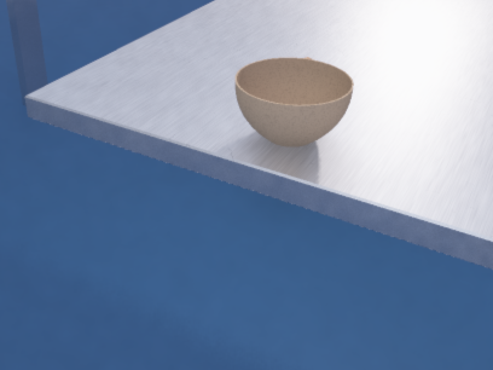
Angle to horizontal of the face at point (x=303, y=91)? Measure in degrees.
62
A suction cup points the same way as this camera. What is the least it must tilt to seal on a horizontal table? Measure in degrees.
56
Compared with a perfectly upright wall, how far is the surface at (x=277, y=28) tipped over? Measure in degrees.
90
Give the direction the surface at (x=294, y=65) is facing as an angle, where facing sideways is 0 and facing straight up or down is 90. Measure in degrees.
4
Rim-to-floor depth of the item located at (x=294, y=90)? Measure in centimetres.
6
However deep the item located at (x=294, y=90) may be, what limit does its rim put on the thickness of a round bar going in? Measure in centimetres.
11
